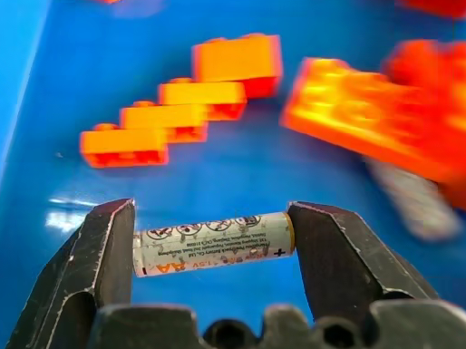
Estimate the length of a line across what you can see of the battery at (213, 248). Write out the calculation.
True span ≈ 1.3 cm
Endpoints: (210, 222), (216, 265)
Apparent span = √((216 - 210)² + (265 - 222)²) = 43 px
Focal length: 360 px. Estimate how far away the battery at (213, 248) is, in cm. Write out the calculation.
Distance = focal length × true span / apparent span = 360 × 1.3 / 43 = 10.9 cm
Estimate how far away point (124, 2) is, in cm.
17.5
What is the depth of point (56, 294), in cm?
6.4
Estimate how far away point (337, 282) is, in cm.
7.8
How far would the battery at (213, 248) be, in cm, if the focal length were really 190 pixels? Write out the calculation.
Distance = focal length × true span / apparent span = 190 × 1.3 / 43 = 5.7 cm
